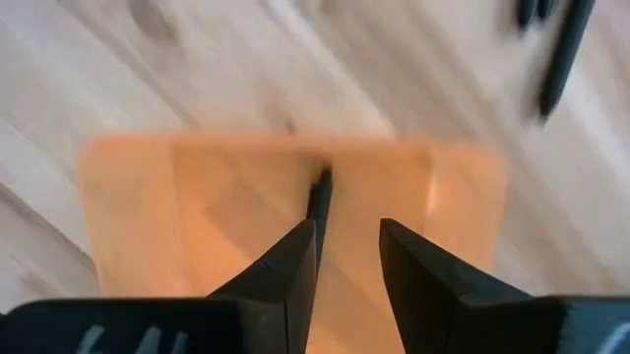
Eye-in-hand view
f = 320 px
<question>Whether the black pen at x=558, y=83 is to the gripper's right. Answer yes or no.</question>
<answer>yes</answer>
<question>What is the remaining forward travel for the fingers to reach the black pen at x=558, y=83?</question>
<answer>3.6 inches</answer>
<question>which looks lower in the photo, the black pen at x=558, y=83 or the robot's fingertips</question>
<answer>the robot's fingertips</answer>
